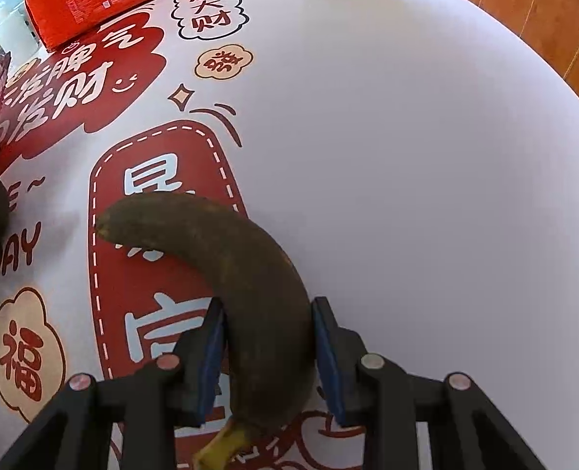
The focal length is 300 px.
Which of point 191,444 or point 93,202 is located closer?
point 191,444

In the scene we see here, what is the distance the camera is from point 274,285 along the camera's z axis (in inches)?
4.19

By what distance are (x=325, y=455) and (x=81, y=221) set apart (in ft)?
0.615

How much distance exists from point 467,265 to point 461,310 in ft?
0.080

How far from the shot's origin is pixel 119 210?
0.417 feet

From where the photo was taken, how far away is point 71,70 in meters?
0.243

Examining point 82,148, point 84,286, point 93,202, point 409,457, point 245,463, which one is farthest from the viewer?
point 82,148

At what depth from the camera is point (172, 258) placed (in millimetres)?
143

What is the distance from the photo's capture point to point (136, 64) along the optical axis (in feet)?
0.741

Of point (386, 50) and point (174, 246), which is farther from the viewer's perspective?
point (386, 50)

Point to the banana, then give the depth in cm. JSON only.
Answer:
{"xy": [238, 291], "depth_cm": 10.4}

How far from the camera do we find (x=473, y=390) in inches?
2.48

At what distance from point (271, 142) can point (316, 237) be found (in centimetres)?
6.6

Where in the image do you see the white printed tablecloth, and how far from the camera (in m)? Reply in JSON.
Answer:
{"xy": [414, 183], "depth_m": 0.158}

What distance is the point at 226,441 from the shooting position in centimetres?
8.6

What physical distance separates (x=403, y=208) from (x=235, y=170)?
3.77 inches

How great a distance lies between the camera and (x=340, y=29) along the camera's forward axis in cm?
23.3

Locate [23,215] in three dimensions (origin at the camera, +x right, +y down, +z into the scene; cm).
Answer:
(-20.1, -1.3, 15.9)

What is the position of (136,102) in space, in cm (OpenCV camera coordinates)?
(-12.1, -10.6, 19.8)
